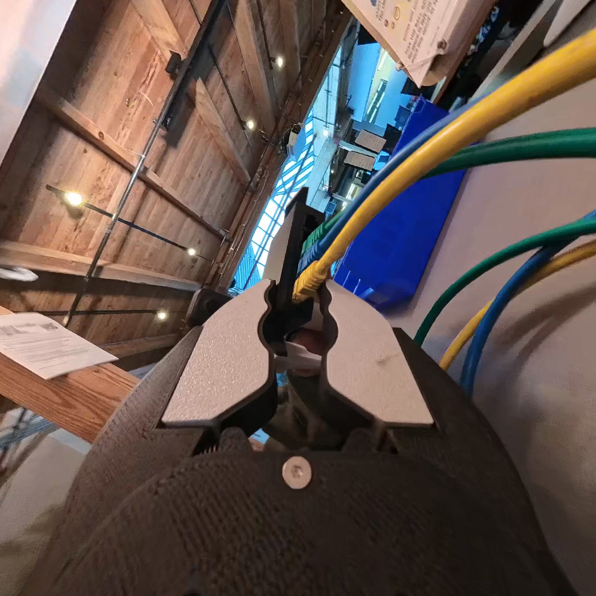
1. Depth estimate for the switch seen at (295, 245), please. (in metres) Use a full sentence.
In this image, the depth of the switch seen at (295, 245) is roughly 0.147 m.
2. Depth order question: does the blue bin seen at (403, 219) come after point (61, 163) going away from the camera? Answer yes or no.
No
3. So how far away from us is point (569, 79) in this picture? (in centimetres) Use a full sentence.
The range from the camera to point (569, 79) is 4.4 cm.
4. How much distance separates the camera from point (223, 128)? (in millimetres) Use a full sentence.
Point (223, 128) has a depth from the camera of 3704 mm.
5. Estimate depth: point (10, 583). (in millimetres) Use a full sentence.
Point (10, 583) sits 202 mm from the camera.
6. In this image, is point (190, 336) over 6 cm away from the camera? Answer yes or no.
Yes
